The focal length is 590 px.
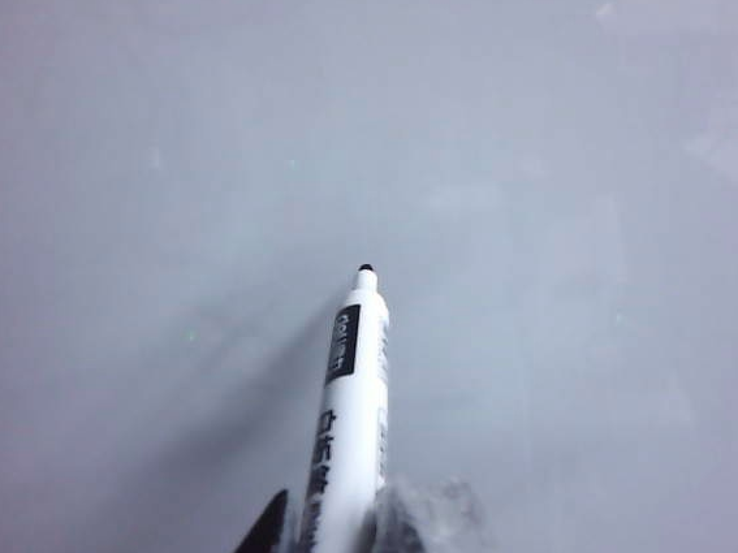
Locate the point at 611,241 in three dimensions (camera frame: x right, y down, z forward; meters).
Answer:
(0.082, -0.012, 0.197)

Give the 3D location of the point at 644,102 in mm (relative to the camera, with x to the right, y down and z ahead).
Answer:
(85, -54, 180)

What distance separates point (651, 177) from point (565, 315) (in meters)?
0.055

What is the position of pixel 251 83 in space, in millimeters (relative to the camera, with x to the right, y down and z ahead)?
(-41, -68, 211)

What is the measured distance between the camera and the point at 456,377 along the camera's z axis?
230mm

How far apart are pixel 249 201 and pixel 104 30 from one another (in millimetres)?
76

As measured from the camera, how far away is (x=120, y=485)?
26.1cm

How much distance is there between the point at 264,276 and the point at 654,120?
14.7 cm

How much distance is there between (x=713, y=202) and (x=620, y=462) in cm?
10.7

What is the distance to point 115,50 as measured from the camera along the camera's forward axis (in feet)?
0.702

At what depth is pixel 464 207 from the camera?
20.6 centimetres

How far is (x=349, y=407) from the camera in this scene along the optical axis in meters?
0.122

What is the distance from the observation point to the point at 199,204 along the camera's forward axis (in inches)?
8.99

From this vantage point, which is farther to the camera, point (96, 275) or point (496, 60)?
point (96, 275)

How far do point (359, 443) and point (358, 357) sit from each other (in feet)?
0.080

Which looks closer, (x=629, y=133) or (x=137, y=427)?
(x=629, y=133)

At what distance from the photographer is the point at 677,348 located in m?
0.205

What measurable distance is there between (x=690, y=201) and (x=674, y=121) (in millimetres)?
26

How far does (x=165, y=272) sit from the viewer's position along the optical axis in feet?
0.778

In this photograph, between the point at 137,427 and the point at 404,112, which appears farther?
the point at 137,427

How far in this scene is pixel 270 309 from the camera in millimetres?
236
